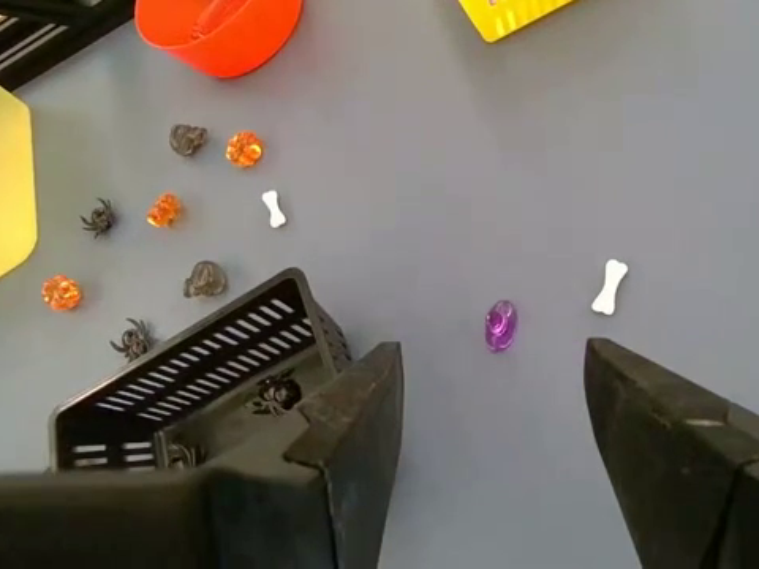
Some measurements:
Input: How far the fingers are from the tiny brown skull-like trinket seen at (204,283)? [cm] Number only.
Output: 24.9
Input: How far the fingers are from the black basket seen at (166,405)? [cm] Number only.
Output: 23.7
Input: How far the fingers are from the white bone seen at (615,269)? [cm] Number only.
Output: 14.4
Input: How far the fingers are from the small dark trinket seen at (187,136)? [cm] Number only.
Output: 32.8
